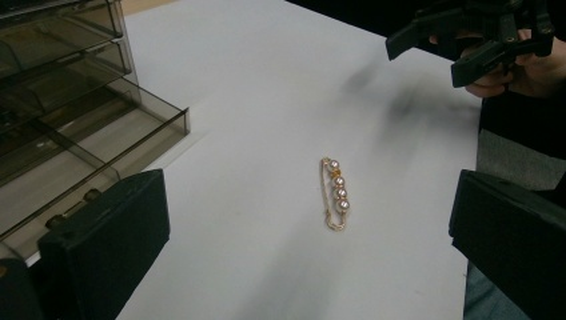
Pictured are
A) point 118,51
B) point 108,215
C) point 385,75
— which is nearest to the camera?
point 108,215

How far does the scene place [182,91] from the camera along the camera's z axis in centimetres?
31.5

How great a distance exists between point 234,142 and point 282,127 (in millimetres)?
55

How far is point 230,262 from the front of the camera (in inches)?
7.64

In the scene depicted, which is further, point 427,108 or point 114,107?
point 427,108

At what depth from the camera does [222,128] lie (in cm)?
28.4

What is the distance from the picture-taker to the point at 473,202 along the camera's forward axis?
7.5 centimetres

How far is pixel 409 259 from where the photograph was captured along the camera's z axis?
21.8cm

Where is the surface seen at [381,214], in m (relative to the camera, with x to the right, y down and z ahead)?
(0.084, 0.046, 0.243)

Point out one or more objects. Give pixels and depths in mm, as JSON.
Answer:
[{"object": "smoky translucent drawer box", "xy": [60, 100], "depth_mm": 213}]

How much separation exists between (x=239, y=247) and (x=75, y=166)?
14.6cm

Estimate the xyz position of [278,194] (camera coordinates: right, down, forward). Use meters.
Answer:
(-0.003, 0.029, 0.240)

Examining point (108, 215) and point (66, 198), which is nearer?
point (108, 215)

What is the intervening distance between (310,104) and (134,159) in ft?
0.648

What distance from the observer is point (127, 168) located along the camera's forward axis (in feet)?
0.714

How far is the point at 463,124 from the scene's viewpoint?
0.362 metres

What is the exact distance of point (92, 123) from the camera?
9.76 inches

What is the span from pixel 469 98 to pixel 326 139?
10.23 inches
